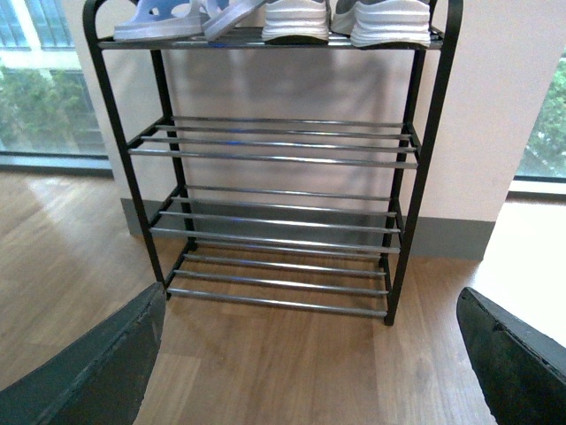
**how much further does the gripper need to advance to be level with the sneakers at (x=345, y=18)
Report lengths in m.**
About 0.435 m.

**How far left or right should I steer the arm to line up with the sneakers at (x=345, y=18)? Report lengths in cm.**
Right 6.9 cm.

